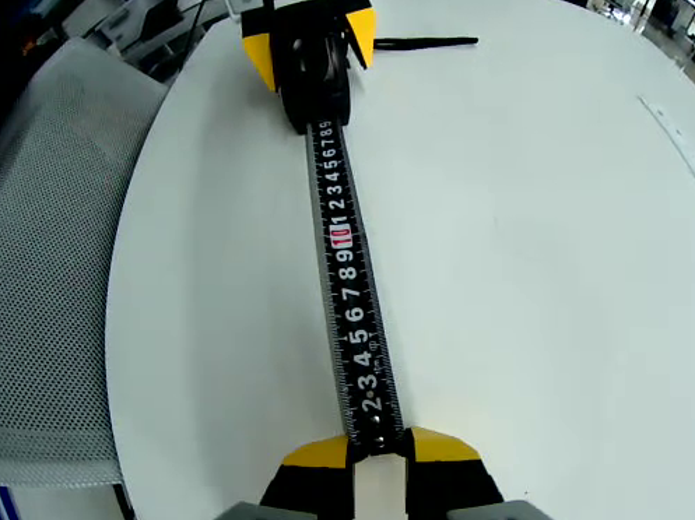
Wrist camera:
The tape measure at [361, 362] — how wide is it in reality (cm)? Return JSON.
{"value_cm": 2.4}

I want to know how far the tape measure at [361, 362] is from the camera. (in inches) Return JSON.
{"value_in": 4.8}

